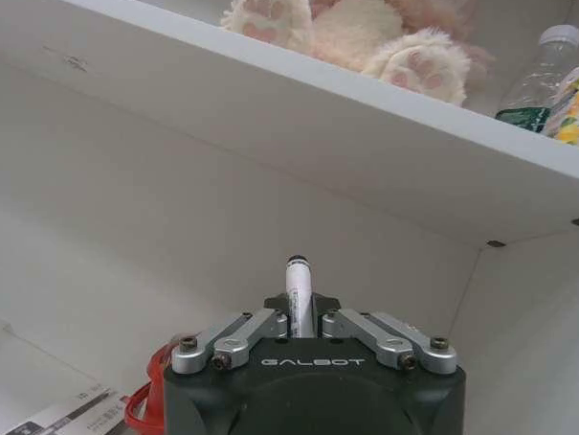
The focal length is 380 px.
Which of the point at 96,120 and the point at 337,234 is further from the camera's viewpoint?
the point at 96,120

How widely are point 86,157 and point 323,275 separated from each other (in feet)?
1.168

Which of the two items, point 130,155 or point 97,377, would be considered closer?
point 97,377

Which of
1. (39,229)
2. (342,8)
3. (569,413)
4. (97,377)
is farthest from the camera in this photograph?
(39,229)

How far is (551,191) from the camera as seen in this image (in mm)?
234

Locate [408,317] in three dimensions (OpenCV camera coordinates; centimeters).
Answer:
(13.6, 11.5, 43.1)

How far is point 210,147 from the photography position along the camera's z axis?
1.599 feet

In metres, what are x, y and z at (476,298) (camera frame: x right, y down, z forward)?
(0.193, 0.084, 0.391)

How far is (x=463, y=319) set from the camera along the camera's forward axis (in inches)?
15.83

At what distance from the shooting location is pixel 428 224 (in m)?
0.423

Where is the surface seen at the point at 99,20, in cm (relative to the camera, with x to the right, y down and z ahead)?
(-13.9, -14.3, 26.9)

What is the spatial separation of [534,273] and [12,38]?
56.5 centimetres

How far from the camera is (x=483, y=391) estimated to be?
30.2cm

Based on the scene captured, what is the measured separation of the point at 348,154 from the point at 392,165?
0.128ft

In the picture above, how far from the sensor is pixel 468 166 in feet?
0.816

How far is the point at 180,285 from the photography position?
18.16 inches

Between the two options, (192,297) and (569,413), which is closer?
(569,413)

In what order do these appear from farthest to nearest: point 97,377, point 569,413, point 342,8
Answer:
point 97,377
point 342,8
point 569,413

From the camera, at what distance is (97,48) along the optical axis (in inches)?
12.85

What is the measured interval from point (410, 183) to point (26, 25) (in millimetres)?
381

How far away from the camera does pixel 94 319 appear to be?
1.519ft

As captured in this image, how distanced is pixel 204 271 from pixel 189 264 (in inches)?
0.85

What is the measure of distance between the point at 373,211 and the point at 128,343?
34.0 cm
